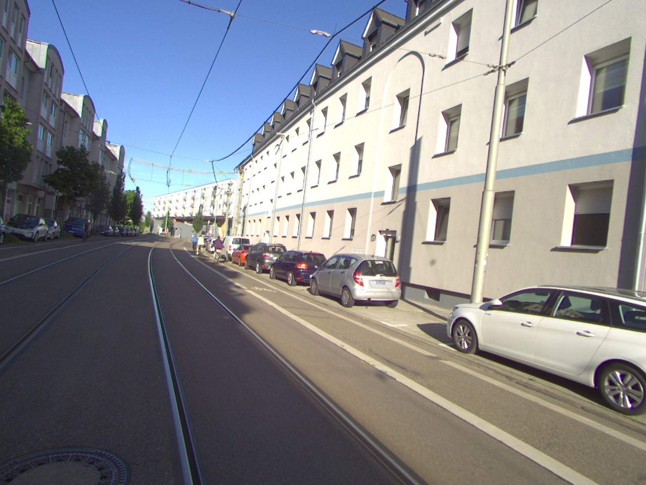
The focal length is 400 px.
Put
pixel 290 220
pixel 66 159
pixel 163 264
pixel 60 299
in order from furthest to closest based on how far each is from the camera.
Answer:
1. pixel 66 159
2. pixel 290 220
3. pixel 163 264
4. pixel 60 299

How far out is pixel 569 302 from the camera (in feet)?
20.2

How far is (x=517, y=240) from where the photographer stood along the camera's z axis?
1111 cm

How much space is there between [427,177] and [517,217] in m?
4.32

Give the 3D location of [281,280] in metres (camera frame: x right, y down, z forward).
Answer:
(-2.04, 1.75, 19.16)

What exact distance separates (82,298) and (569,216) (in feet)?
36.8

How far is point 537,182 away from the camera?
10775mm

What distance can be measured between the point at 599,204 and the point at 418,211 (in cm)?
628

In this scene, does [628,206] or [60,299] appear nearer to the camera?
[60,299]

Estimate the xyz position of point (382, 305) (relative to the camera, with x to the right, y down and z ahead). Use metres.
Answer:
(1.94, 1.99, 13.16)

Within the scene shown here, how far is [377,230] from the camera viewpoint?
17752mm

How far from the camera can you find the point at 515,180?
11.4m

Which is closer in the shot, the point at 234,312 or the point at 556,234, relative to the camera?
the point at 234,312

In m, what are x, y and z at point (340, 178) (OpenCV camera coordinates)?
(0.93, -3.28, 21.49)

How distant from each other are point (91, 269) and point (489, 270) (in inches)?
493

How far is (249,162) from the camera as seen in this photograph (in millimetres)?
46244

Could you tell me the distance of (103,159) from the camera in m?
57.8

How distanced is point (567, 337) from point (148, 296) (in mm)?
8198

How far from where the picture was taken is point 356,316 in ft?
35.9

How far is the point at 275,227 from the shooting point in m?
32.2

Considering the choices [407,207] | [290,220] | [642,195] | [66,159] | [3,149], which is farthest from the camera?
[66,159]

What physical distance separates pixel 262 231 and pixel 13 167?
18.9 m
